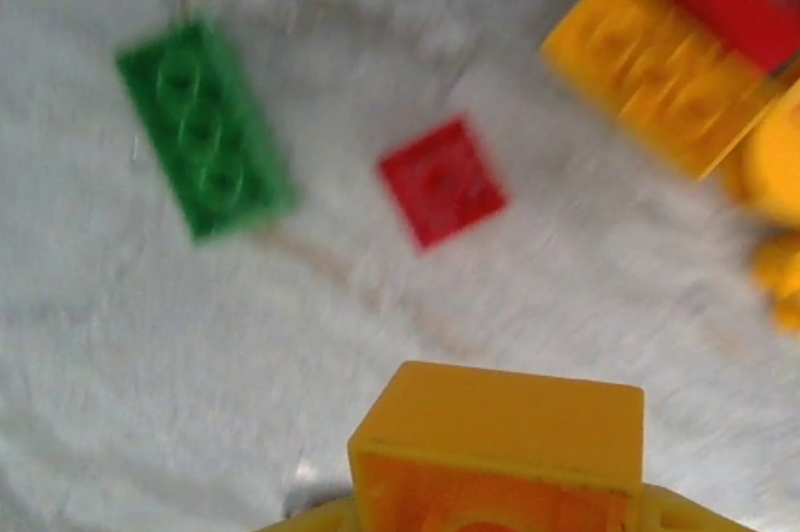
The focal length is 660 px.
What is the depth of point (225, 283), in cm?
22.5
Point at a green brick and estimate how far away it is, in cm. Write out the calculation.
Position in the image: (188, 92)
Edges: (164, 33), (248, 225)
Size in pixels = √((248 − 164)² + (225 − 33)²) = 210 px
Real size ≈ 6.4 cm
Distance = focal length × real size ÷ size in pixels = 660 × 6.4 ÷ 210 = 20.1 cm
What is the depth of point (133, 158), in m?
0.22
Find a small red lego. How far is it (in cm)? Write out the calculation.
Position in the image: (439, 180)
Edges: (419, 139), (465, 227)
Size in pixels = √((465 − 419)² + (227 − 139)²) = 99 px
Real size ≈ 3.0 cm
Distance = focal length × real size ÷ size in pixels = 660 × 3.0 ÷ 99 = 20.0 cm
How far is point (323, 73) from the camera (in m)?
0.22
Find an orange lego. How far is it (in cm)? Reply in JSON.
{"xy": [499, 479], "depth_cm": 7.5}
